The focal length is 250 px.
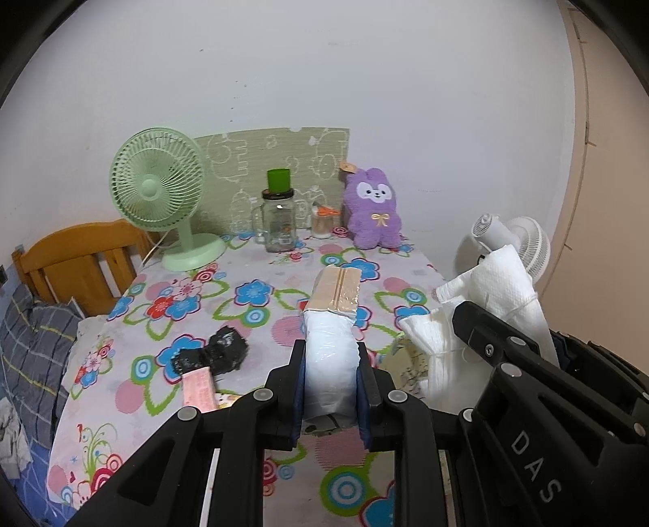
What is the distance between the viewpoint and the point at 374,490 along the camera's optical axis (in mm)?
179

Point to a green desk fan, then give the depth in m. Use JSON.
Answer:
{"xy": [158, 191], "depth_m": 0.355}

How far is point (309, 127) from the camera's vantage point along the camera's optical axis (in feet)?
1.770

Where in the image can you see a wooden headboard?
(81, 260)

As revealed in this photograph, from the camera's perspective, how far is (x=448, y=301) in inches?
5.00

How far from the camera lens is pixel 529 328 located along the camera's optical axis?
0.082m

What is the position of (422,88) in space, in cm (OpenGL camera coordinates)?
(26.2, 54.1, -49.6)

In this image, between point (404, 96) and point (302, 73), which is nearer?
point (302, 73)

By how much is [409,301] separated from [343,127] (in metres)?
0.462

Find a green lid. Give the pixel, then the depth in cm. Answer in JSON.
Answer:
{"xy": [278, 180], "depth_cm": 48.5}

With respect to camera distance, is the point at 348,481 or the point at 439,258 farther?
the point at 439,258

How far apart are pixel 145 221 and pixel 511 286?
551mm

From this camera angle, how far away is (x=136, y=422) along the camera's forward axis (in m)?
0.208

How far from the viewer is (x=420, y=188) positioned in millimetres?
675

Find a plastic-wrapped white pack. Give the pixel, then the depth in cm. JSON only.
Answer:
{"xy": [329, 365], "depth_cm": 9.7}

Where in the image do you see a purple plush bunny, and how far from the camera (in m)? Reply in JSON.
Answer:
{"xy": [373, 211], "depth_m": 0.563}

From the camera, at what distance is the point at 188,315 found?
381mm

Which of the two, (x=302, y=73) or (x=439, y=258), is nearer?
(x=302, y=73)

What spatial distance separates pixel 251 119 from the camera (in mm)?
501

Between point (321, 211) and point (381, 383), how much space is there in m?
0.535

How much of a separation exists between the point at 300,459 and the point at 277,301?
26.5 cm

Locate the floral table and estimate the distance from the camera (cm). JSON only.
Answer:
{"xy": [260, 320], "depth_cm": 38.0}

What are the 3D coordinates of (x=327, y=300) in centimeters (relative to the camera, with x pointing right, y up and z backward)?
(0.0, -0.8, -12.1)
